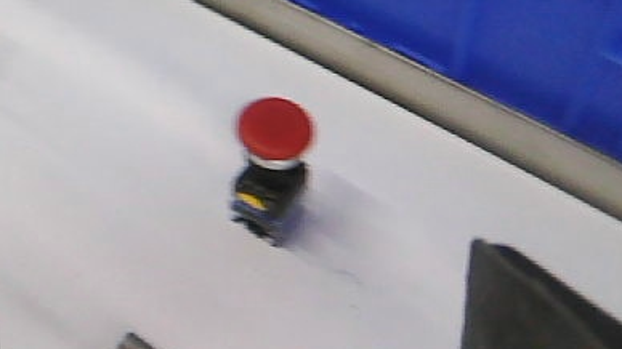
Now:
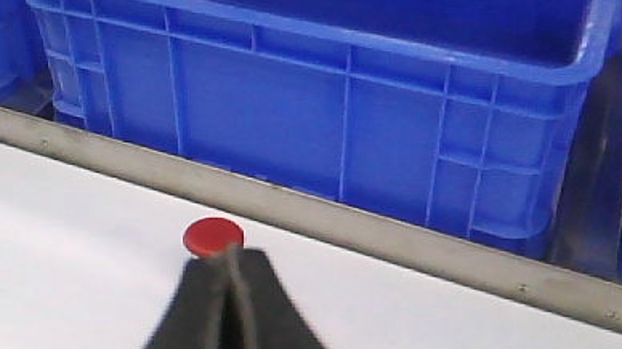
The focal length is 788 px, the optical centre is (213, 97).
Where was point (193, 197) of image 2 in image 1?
[266, 32]
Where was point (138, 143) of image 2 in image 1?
out of view
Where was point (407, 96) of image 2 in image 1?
out of view
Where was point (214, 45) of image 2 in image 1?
out of view
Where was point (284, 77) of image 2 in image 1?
out of view
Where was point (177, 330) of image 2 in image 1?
on the gripper
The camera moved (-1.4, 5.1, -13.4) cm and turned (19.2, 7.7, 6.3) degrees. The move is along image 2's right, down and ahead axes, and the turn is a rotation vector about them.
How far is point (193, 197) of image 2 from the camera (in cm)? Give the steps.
In image 1: (266, 32)
Lens distortion: small
Corrected for the turn = (266, 32) rotated by (-19.2, -7.7, -6.3) degrees = (166, 301)
Shift in y = 301 - 197 = 104 px
Pixels from centre = 301 - 97 = 204 px
Depth = (focal length × move down - pixels from centre × move ahead) / shift = (788 × 5.1 - 204 × (-13.4)) / 104 = (4018.8 - (-2733.6)) / 104 = 6752.4 / 104 = 64.9 cm
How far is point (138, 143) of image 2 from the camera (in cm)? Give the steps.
In image 1: out of view, so can't triangulate
Depth by eye ≈ 67.0 cm
